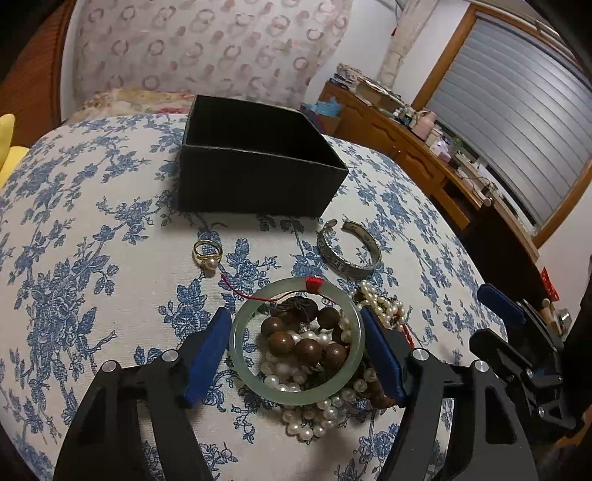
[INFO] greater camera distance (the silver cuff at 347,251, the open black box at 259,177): The silver cuff.
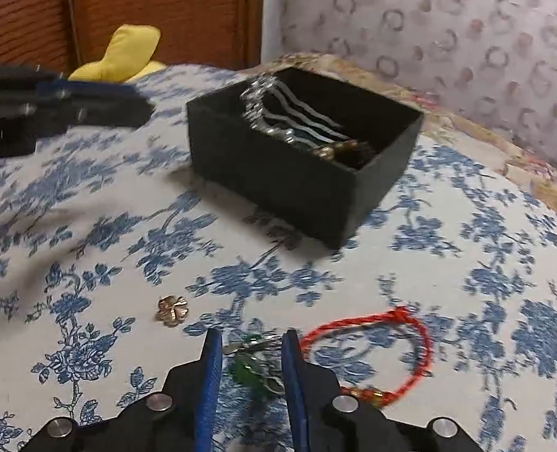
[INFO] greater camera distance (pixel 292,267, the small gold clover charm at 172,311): Pixel 292,267.
